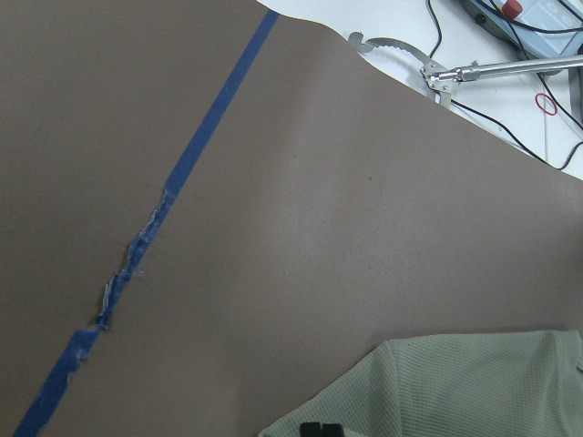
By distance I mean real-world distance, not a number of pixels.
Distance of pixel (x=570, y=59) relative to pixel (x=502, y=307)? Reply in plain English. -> The real-world distance between pixel (x=502, y=307) and pixel (x=570, y=59) is approximately 20.6 inches.
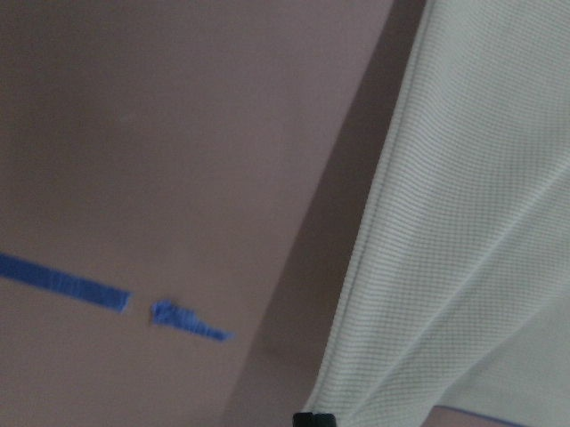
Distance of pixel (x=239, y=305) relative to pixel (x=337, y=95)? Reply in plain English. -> The real-world distance between pixel (x=337, y=95) and pixel (x=239, y=305) is approximately 4.8 inches.
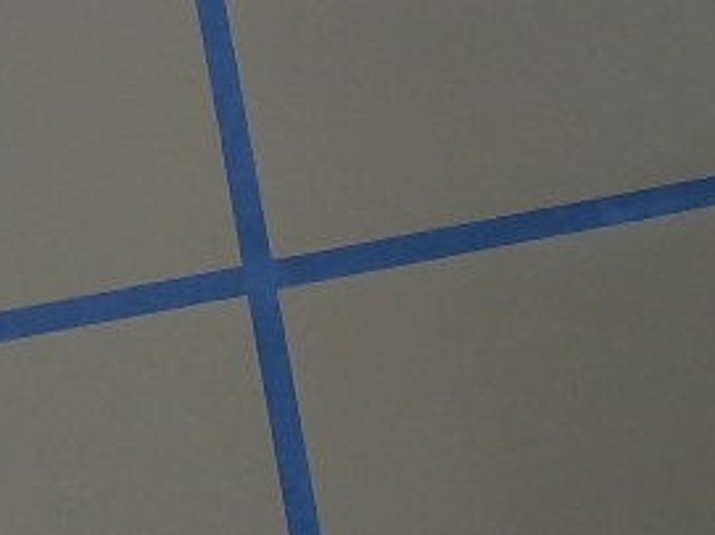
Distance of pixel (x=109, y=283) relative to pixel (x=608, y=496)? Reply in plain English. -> The real-world distance between pixel (x=608, y=496) and pixel (x=109, y=283) is approximately 6.7 inches.
